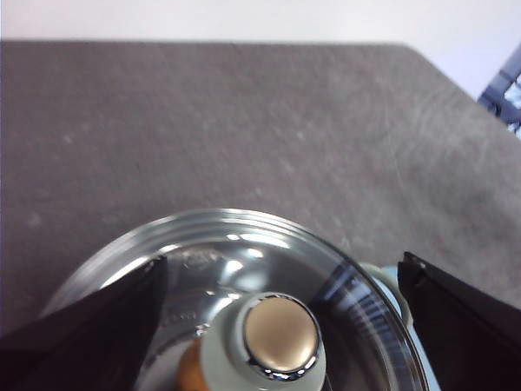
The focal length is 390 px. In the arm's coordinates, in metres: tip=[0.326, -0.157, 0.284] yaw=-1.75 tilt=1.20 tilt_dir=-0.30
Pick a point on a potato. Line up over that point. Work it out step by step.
Potato: pixel (188, 372)
Spot straight below the gripper: (224, 387)
Offset right in the picture ≈ -0.014 m
Offset up in the picture ≈ 0.038 m
Picture right, in the arm's axes = (cos(yaw), sin(yaw)) = (cos(-1.75), sin(-1.75)) = (-0.178, -0.984)
Picture up, in the arm's axes = (-sin(yaw), cos(yaw)) = (0.984, -0.178)
Move = offset right * picture right + offset up * picture up = -0.014 * (-0.178, -0.984) + 0.038 * (0.984, -0.178) = (0.040, 0.007) m
Goal = tip + move = (0.326, -0.157) + (0.040, 0.007) = (0.366, -0.150) m
Distance to move = sqrt(0.040^2 + 0.007^2) = 0.041 m
Lined up before the move (within 0.02 m)? 0.041 >= 0.02, so no
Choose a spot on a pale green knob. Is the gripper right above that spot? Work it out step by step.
Pale green knob: pixel (278, 338)
Spot straight below the gripper: (224, 387)
Offset right in the picture ≈ 0.022 m
Offset up in the picture ≈ 0.017 m
Picture right, in the arm's axes = (cos(yaw), sin(yaw)) = (cos(-1.75), sin(-1.75)) = (-0.178, -0.984)
Picture up, in the arm's axes = (-sin(yaw), cos(yaw)) = (0.984, -0.178)
Move = offset right * picture right + offset up * picture up = 0.022 * (-0.178, -0.984) + 0.017 * (0.984, -0.178) = (0.013, -0.025) m
Goal = tip + move = (0.326, -0.157) + (0.013, -0.025) = (0.339, -0.182) m
Distance to move = sqrt(0.013^2 + (-0.025)^2) = 0.028 m
Lined up (within 0.02 m)? 0.028 >= 0.02, so no
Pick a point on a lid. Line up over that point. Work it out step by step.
Lid: pixel (235, 266)
Spot straight below the gripper: (224, 387)
Offset right in the picture ≈ 0.008 m
Offset up in the picture ≈ 0.119 m
Picture right, in the arm's axes = (cos(yaw), sin(yaw)) = (cos(-1.75), sin(-1.75)) = (-0.178, -0.984)
Picture up, in the arm's axes = (-sin(yaw), cos(yaw)) = (0.984, -0.178)
Move = offset right * picture right + offset up * picture up = 0.008 * (-0.178, -0.984) + 0.119 * (0.984, -0.178) = (0.116, -0.029) m
Goal = tip + move = (0.326, -0.157) + (0.116, -0.029) = (0.442, -0.186) m
Distance to move = sqrt(0.116^2 + (-0.029)^2) = 0.120 m
Lined up before the move (within 0.02 m)? 0.120 >= 0.02, so no
